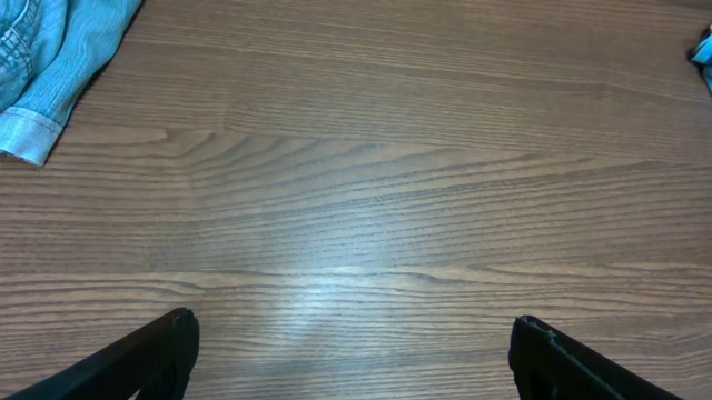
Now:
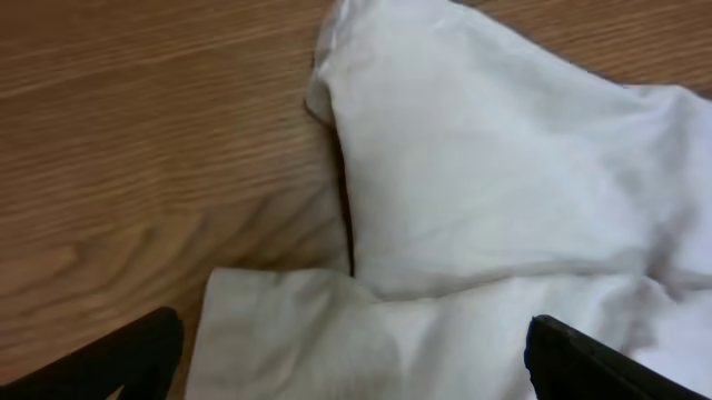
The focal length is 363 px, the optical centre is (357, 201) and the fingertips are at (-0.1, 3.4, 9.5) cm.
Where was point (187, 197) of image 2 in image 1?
[240, 124]
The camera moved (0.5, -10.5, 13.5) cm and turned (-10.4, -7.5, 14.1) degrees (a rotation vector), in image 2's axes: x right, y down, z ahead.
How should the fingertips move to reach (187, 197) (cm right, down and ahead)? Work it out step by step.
In image 1: (240, 124)
Lens distortion: small
With the camera's turn undone = (240, 124) rotated by (10.4, 7.5, -14.1) degrees = (263, 83)
Shift in y = 83 - 197 = -114 px
Pixels from centre = 83 - 201 = -118 px
Depth = (focal length * move down - pixels from centre * move ahead) / shift = (363 * (-10.5) - (-118) * 13.5) / (-114) = (-3811.5 - (-1593)) / (-114) = -2218.5 / (-114) = 19.5 cm
Right of the camera = (x - centre x) * depth / focal length = (187 - 357) * 19.5 / 363 = -9.1 cm
Down from the camera = (y - centre y) * depth / focal length = (197 - 201) * 19.5 / 363 = -0.2 cm
From the fingertips = (right, down, depth) - fingertips = (-9.1, -0.2, 19.5) - (-0.1, 3.4, 9.5) = (-9.0, -3.6, 10.0) cm
Between the fingers? no
